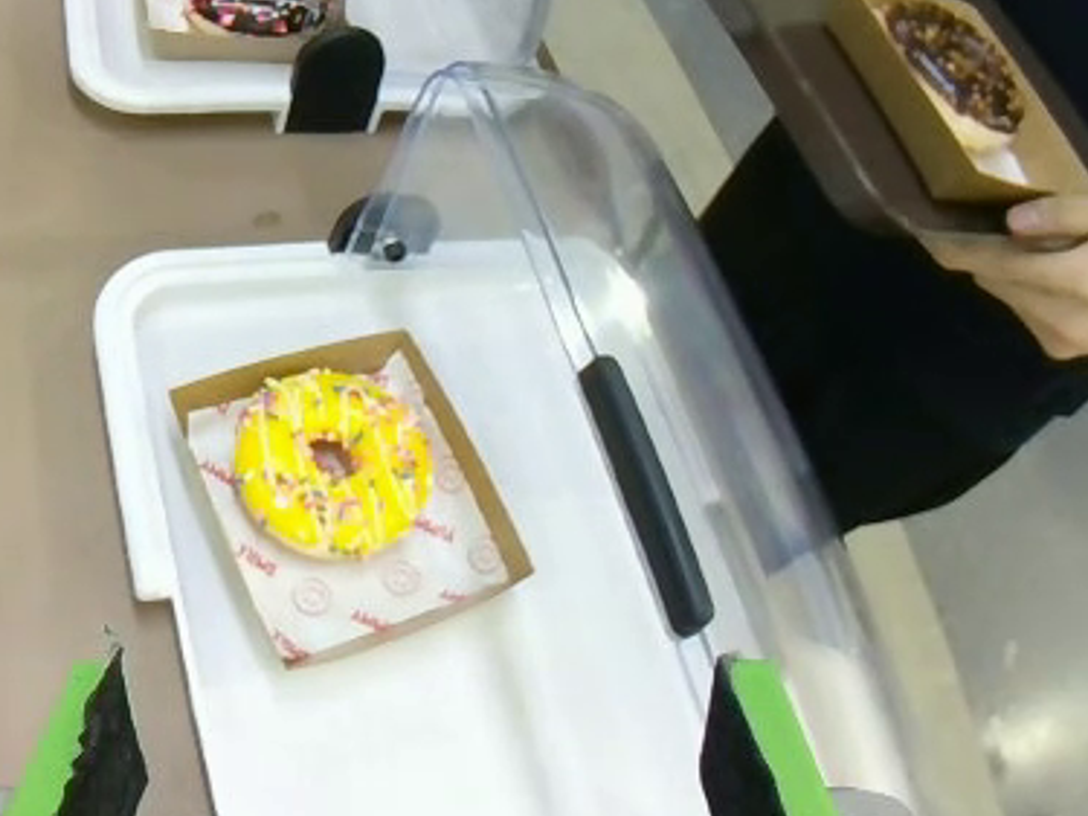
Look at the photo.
Not the length, the width: how wide is the yellow donut located at (329, 448)? Tell me briefly.
That'd be about 93 mm.
the depth at the yellow donut located at (329, 448)? Tell me briefly.
About 486 mm.
